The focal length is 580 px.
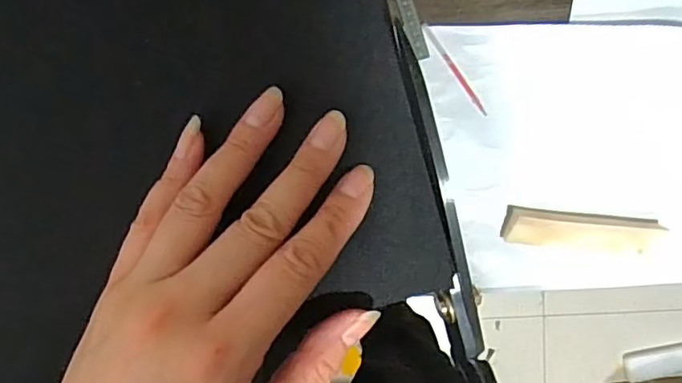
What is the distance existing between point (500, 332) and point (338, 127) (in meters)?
1.20

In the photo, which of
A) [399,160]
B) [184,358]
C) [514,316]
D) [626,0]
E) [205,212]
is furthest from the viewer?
[514,316]

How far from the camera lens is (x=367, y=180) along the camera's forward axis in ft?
0.73

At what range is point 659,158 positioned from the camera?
0.58 metres

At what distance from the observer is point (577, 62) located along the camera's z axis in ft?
1.83

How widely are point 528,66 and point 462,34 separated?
0.07 metres

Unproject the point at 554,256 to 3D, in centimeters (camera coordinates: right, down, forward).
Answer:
(20.3, 6.2, 55.2)

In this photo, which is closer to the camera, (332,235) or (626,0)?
(332,235)

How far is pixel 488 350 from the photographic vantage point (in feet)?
4.29

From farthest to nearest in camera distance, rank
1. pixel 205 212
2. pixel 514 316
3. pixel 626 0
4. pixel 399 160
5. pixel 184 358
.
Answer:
pixel 514 316
pixel 626 0
pixel 399 160
pixel 205 212
pixel 184 358

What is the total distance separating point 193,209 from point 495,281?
0.42 m

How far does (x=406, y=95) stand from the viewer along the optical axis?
22.8 cm

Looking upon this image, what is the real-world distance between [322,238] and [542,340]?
125.0 cm

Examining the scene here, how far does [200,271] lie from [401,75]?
0.11 meters

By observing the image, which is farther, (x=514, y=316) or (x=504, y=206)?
(x=514, y=316)

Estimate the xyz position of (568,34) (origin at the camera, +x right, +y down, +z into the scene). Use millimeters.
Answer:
(218, -151, 553)

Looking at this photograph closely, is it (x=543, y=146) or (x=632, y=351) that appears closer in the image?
(x=543, y=146)

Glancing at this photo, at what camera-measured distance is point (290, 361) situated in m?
0.22

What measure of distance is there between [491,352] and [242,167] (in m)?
1.22

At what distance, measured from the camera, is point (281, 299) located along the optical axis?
194mm

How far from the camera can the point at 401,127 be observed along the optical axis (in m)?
0.23

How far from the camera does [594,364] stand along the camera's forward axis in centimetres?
131.8

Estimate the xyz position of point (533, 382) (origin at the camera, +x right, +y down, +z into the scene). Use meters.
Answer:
(0.439, 0.435, 1.314)
